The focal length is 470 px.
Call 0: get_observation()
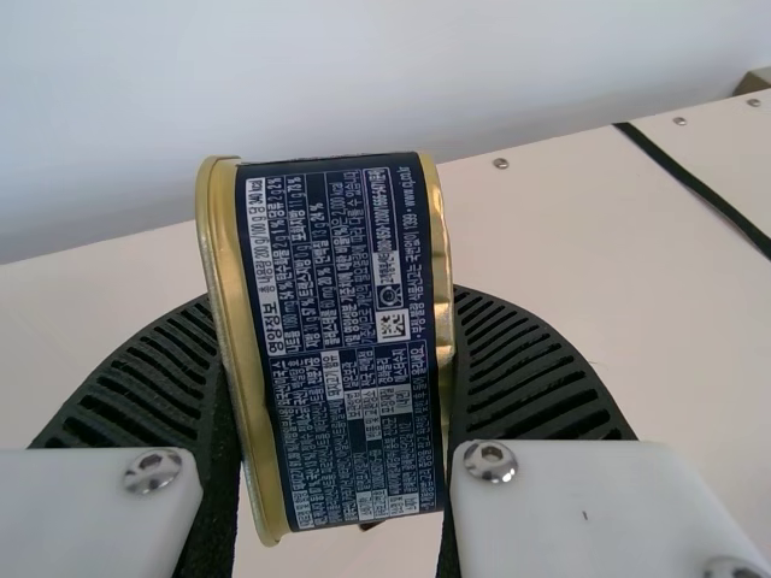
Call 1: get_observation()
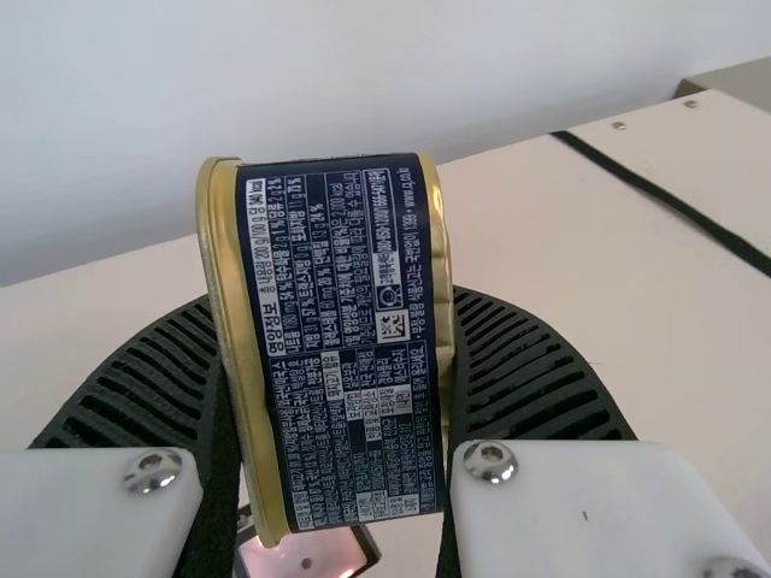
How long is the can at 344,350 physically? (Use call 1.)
Approx. 7.9 centimetres
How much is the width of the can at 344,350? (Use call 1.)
Approx. 4.7 centimetres
